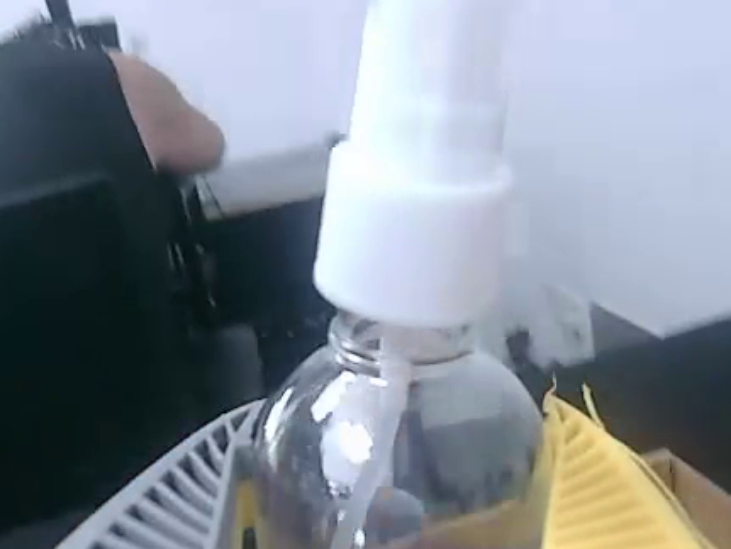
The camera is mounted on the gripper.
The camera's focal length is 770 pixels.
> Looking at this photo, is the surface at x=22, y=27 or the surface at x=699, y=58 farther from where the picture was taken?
The surface at x=22, y=27 sits farther back.
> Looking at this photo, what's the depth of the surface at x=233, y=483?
About 10.8 centimetres.
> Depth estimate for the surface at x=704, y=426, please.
The camera is 43.4 centimetres from the surface at x=704, y=426.
